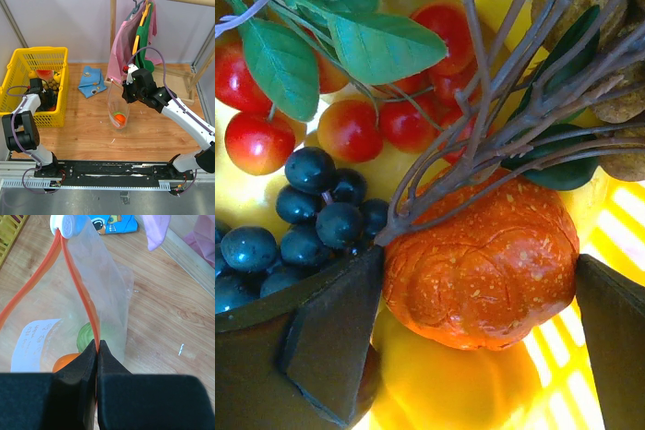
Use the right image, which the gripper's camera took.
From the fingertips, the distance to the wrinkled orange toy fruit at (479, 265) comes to 1.4 inches.
